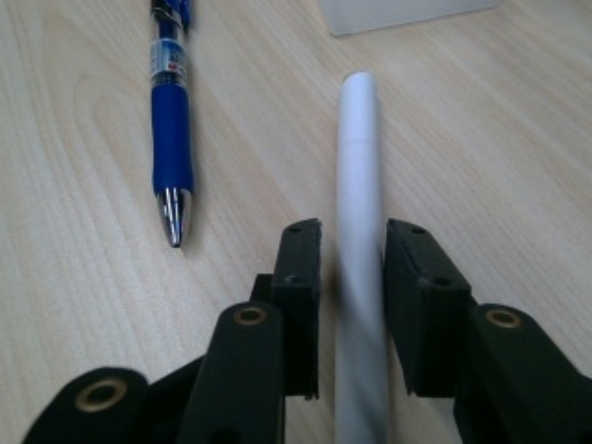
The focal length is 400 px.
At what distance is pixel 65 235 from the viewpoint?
0.405 ft

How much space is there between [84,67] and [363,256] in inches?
5.09

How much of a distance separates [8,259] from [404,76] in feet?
0.461

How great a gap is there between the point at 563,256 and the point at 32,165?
16.8cm

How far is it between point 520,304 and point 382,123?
7.1cm

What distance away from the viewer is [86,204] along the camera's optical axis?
0.128 m

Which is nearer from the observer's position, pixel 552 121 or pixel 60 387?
pixel 60 387

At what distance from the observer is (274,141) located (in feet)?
0.439

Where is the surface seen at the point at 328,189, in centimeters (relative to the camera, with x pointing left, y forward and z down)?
(-1.0, 12.6, -1.0)

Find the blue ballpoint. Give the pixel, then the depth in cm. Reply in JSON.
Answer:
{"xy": [172, 119], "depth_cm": 12.8}

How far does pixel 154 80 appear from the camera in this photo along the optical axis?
133 millimetres

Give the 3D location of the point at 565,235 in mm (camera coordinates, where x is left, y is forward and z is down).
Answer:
(-80, 116, 4)

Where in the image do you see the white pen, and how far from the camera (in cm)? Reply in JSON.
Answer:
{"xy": [357, 195], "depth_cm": 11.4}

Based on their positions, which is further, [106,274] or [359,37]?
[359,37]

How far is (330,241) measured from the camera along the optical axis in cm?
11.2

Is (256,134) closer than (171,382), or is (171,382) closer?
(171,382)

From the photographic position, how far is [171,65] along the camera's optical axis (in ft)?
0.443

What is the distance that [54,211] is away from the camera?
0.127 metres

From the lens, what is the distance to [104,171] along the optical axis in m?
0.132
